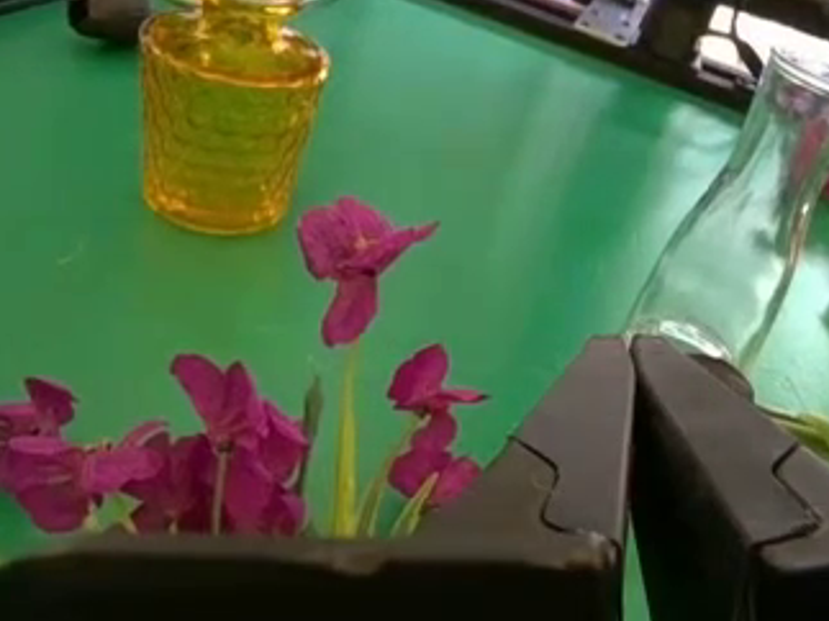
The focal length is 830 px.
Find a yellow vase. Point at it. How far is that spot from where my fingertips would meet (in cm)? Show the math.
Where the fingertips would meet: pixel (608, 374), depth ≈ 11.0 cm
Yellow vase: pixel (234, 70), depth ≈ 32.4 cm
Ahead = object depth − fingertip depth = 32.4 − 11.0 = 21.4 cm
Right of the fingertips ≈ -12.6 cm
Down from the fingertips ≈ -8.1 cm
Straight-line distance = √(ahead² + right² + down²) = √(21.4² + (-12.6)² + (-8.1)²) = 26.1 cm
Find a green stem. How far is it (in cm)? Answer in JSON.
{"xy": [378, 486], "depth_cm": 25.1}
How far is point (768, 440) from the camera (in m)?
0.075
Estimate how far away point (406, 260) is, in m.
0.383
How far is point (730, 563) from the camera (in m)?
0.061
